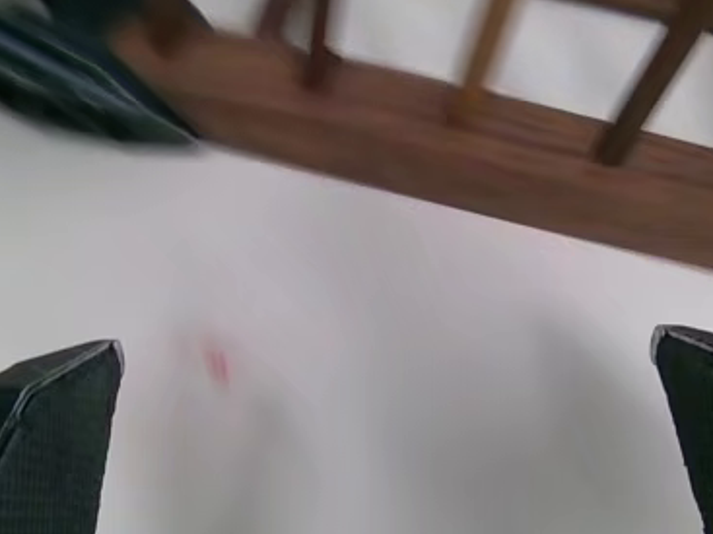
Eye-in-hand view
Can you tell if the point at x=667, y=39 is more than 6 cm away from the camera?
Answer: Yes.
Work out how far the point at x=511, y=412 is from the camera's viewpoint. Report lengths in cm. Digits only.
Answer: 16.0
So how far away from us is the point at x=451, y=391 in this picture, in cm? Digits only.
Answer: 16.3
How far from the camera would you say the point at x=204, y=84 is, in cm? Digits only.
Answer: 17.7
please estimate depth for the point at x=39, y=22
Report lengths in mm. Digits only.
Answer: 171
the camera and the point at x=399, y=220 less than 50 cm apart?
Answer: Yes.
